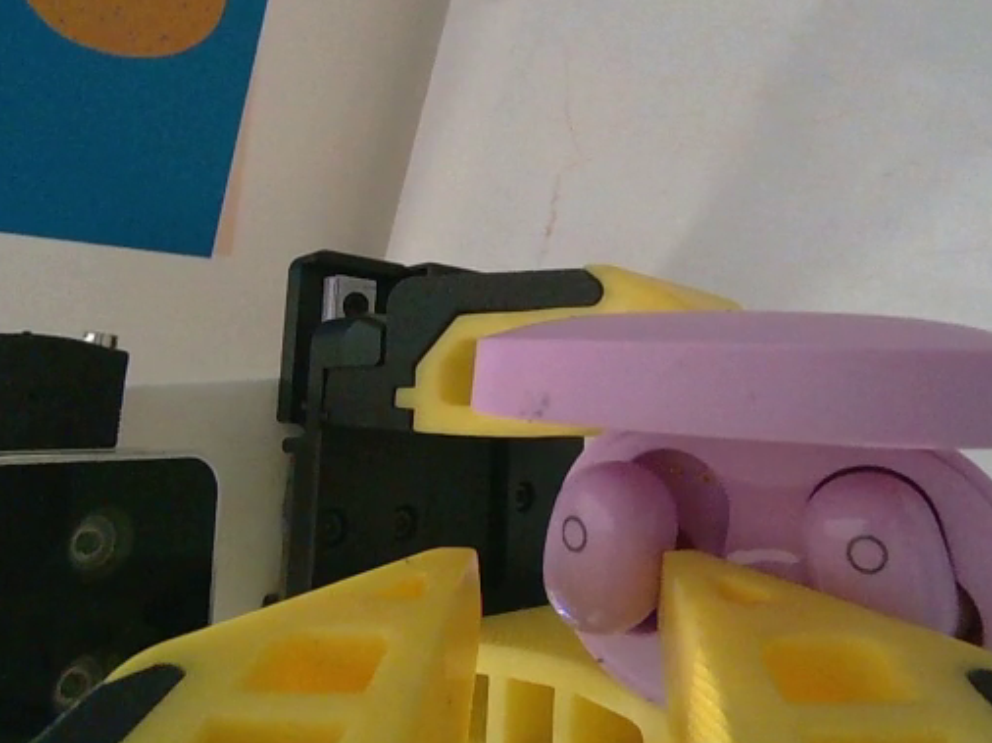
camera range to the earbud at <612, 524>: 91 millimeters
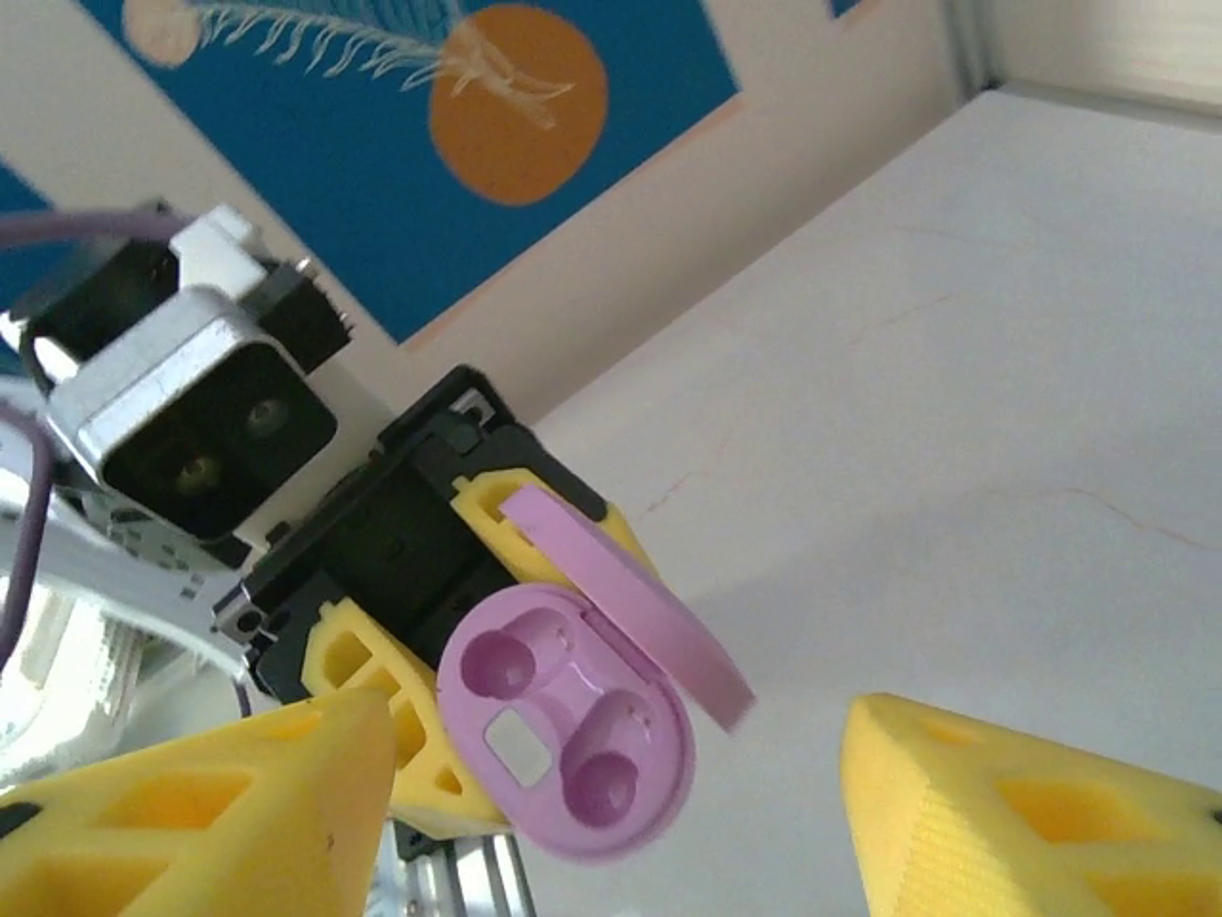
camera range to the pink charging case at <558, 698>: 147 millimeters
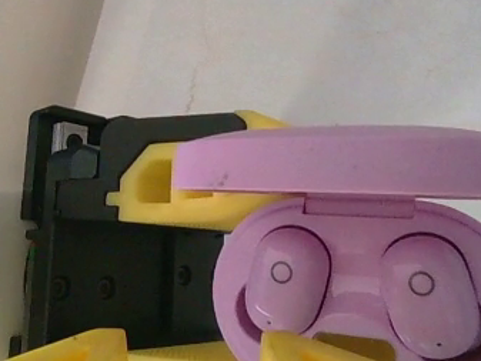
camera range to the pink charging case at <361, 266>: 102 millimeters
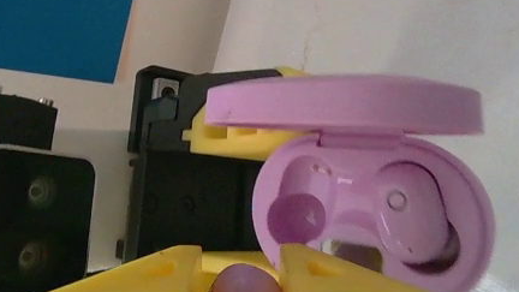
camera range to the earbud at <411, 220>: 97 millimeters
